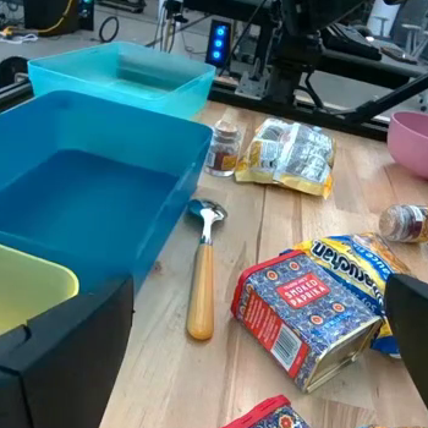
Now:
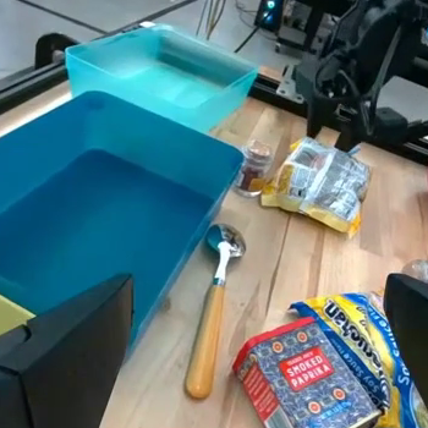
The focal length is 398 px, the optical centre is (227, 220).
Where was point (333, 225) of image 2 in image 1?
[307, 190]
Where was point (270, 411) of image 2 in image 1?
[275, 336]
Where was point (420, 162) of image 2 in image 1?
[378, 139]
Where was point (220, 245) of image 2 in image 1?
[202, 211]
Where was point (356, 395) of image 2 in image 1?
[355, 307]
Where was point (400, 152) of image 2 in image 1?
[358, 132]
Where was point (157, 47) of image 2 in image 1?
[116, 64]
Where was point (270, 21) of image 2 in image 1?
[220, 58]
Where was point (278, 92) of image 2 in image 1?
[236, 92]
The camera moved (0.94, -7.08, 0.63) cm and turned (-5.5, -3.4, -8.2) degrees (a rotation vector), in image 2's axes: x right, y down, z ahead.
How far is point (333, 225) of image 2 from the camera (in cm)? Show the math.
Same point in image 1: (307, 190)
Lens distortion: small
Without the rotation = (307, 190) rotated by (5.5, 3.4, 8.2) degrees = (339, 164)
Parallax in y = 164 - 225 = -61 px
Pixels from centre = 164 - 220 = -56 px
Depth = (focal length * move down - pixels from centre * move ahead) / parallax = (398 * (-7.08) - (-56) * 0.63) / (-61) = (-2817.84 - (-35.28)) / (-61) = -2782.56 / (-61) = 45.6 cm
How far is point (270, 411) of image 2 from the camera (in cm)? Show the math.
Same point in image 1: (275, 336)
Lens distortion: small
Without the rotation = (275, 336) rotated by (5.5, 3.4, 8.2) degrees = (284, 304)
Parallax in y = 304 - 411 = -107 px
Pixels from centre = 304 - 220 = 84 px
Depth = (focal length * move down - pixels from centre * move ahead) / parallax = (398 * (-7.08) - 84 * 0.63) / (-107) = (-2817.84 - 52.92) / (-107) = -2870.76 / (-107) = 26.8 cm
